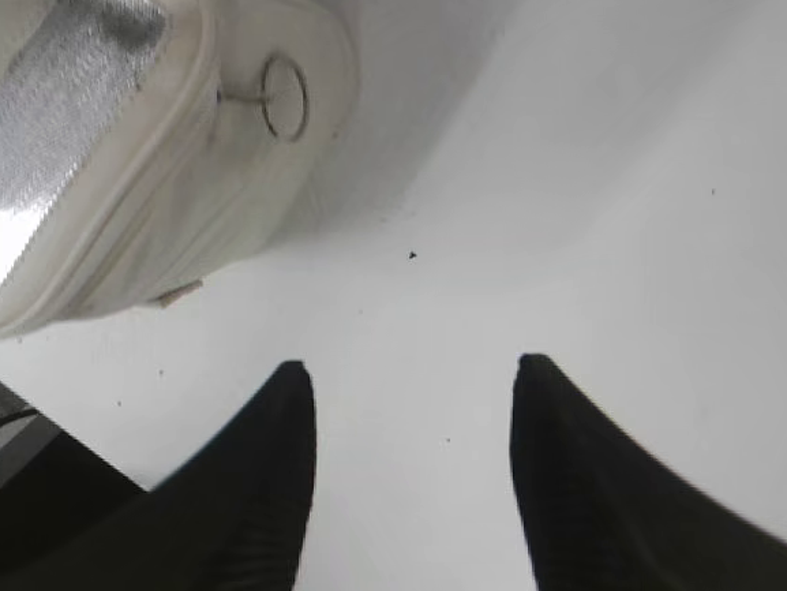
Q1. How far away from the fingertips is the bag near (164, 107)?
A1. The gap is 121 mm.

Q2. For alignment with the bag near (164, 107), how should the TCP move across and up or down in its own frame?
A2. You'd move 68 mm to the left and 38 mm up.

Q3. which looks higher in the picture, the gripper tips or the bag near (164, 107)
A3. In the picture, the bag near (164, 107) appears higher than the gripper tips.

